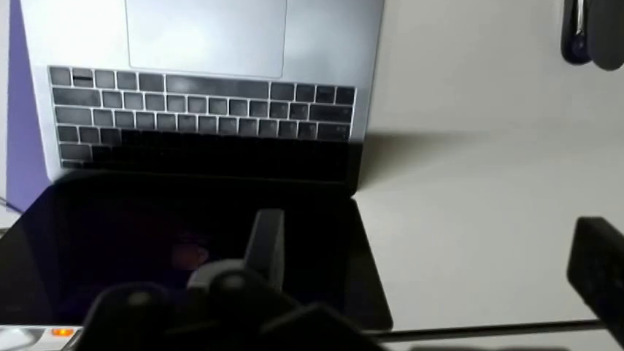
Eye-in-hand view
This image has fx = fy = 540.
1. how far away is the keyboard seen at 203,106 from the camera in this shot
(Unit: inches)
Close to 19.9 in.
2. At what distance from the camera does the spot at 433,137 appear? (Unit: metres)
The spot at 433,137 sits about 0.543 m away.
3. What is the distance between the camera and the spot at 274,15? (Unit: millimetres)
474 mm, roughly.
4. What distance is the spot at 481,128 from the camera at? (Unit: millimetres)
It's about 542 mm away.
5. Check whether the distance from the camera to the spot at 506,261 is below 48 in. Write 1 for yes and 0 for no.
1
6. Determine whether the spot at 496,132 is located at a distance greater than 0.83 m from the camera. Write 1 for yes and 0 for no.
0
